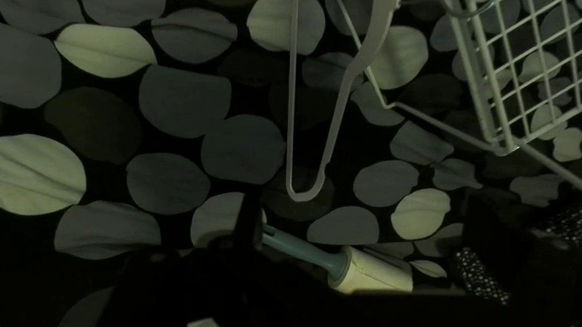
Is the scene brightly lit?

No, it's dim

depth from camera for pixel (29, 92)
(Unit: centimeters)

39.4

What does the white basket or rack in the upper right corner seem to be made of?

It seems to be made of white-coated wire.

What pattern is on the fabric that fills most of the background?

Rounded spots on black

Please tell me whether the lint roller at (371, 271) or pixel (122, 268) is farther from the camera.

lint roller at (371, 271)

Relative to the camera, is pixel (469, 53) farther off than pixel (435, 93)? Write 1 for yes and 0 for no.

0

